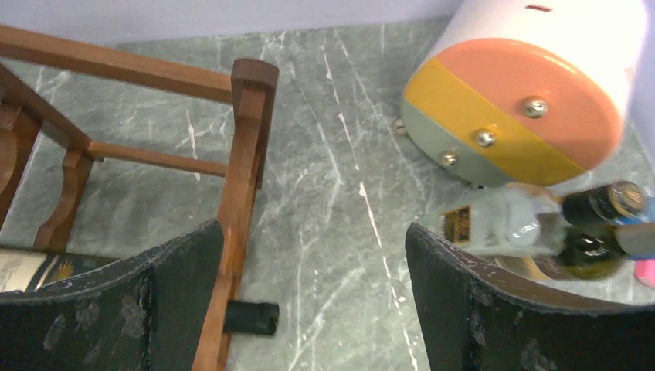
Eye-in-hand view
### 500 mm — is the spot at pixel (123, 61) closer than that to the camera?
yes

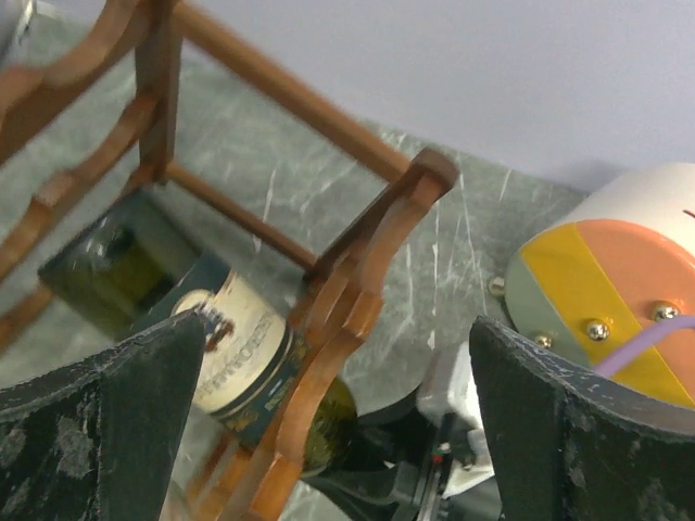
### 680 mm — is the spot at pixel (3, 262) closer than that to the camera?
yes

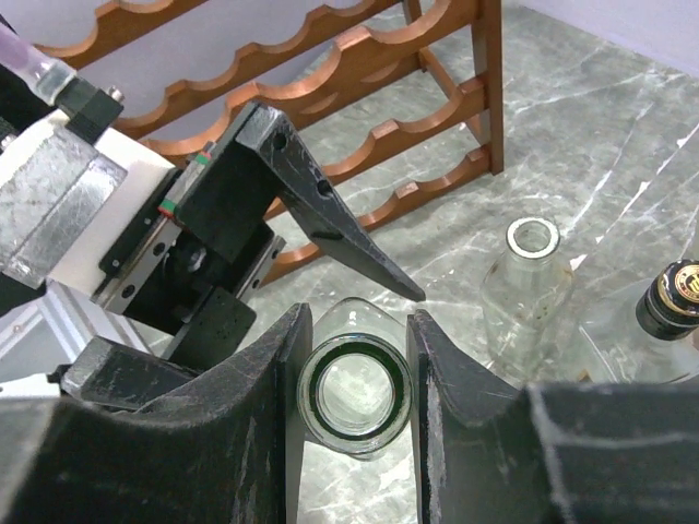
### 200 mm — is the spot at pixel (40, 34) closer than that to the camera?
no

